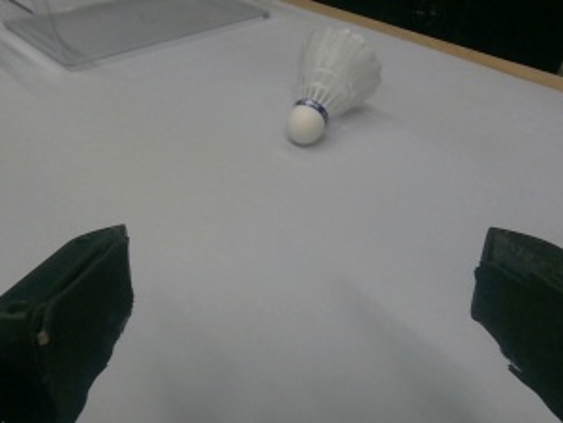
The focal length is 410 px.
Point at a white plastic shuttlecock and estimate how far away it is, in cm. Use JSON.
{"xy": [338, 64], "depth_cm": 27.3}
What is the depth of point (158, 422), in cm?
14.1
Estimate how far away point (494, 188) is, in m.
0.247
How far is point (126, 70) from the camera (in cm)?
35.1
